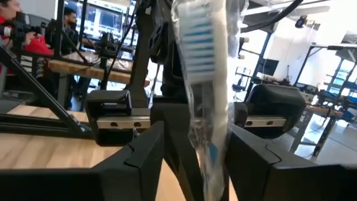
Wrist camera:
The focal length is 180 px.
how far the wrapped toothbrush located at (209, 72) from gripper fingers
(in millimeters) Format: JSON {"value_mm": 39}
